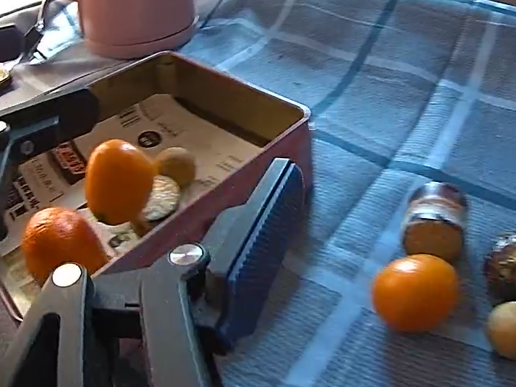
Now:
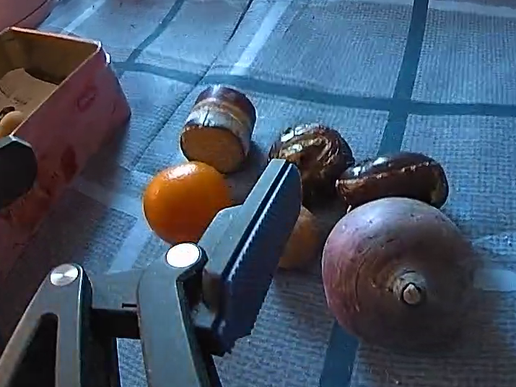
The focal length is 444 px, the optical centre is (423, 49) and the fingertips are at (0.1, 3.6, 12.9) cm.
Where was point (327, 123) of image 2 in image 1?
out of view
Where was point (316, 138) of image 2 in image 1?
out of view
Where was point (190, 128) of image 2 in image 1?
[420, 221]
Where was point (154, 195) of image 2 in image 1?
[389, 284]
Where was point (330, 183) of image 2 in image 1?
out of view
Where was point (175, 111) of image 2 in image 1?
[367, 190]
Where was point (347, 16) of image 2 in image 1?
out of view
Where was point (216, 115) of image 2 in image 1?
[448, 213]
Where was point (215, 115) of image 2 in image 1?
[447, 214]
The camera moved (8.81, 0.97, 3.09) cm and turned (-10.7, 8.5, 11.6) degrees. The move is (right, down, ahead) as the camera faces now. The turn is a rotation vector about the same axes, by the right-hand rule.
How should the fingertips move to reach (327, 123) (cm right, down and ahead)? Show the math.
In image 1: out of view, so can't triangulate
Estimated depth ≈ 23.2 cm
Right of the camera ≈ -5.2 cm
Down from the camera ≈ 3.9 cm
Offset = (right, down, depth) − fingertips = (-5.2, 3.9, 23.2) − (0.1, 3.6, 12.9) = (-5.3, 0.3, 10.3) cm
Between the fingers? no
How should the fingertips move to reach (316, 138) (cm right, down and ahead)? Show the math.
In image 1: out of view, so can't triangulate
Estimated depth ≈ 19.0 cm
Right of the camera ≈ -4.8 cm
Down from the camera ≈ 4.0 cm
Offset = (right, down, depth) − fingertips = (-4.8, 4.0, 19.0) − (0.1, 3.6, 12.9) = (-4.9, 0.4, 6.1) cm
Between the fingers? no
